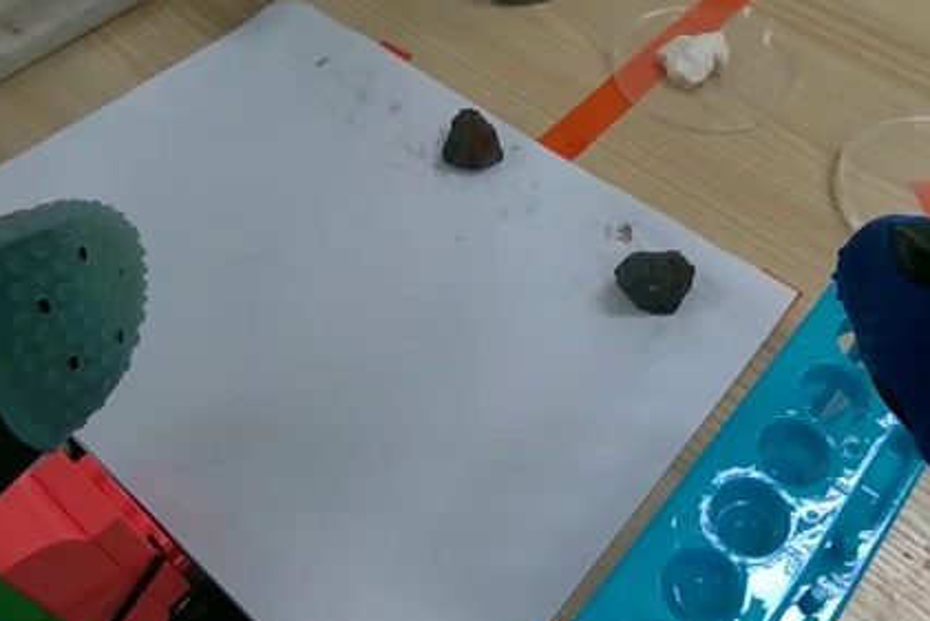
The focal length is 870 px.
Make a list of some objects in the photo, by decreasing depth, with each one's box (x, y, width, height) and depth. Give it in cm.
clear petri dish: [612, 7, 185, 126], 42.7 cm
white cotton piece: [658, 31, 73, 57], 41.6 cm
dark rock: [442, 108, 62, 62], 37.5 cm
dark rock: [614, 250, 82, 64], 33.3 cm

